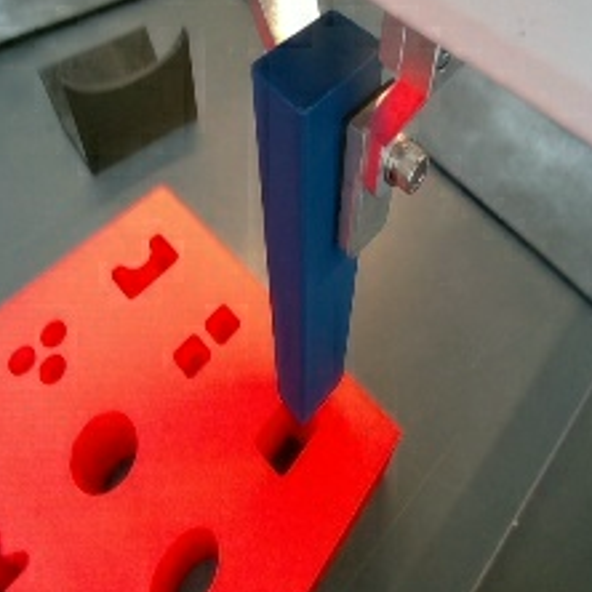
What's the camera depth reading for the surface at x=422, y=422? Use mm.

Around 299 millimetres

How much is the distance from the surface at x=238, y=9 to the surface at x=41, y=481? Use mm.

Around 516 millimetres

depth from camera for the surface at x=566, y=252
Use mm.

Around 365 millimetres

